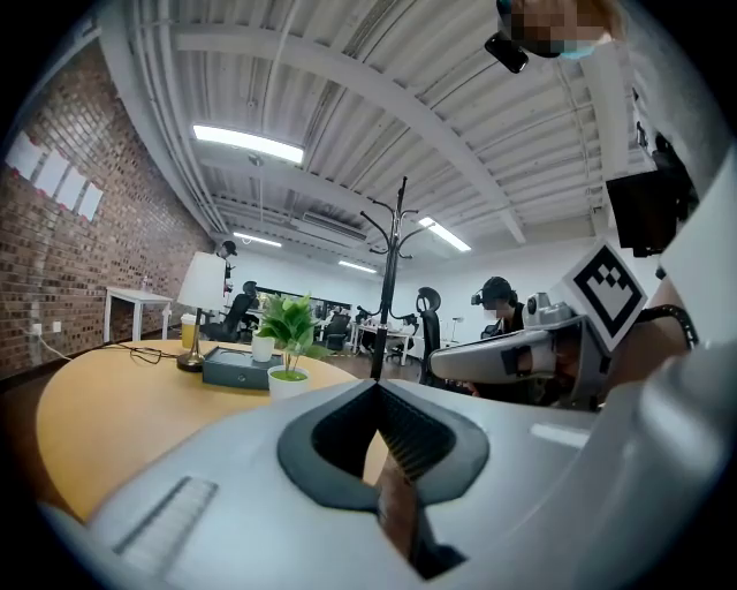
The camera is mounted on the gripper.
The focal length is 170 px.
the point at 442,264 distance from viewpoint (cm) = 420
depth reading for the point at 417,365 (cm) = 396
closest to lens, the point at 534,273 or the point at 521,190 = point at 521,190
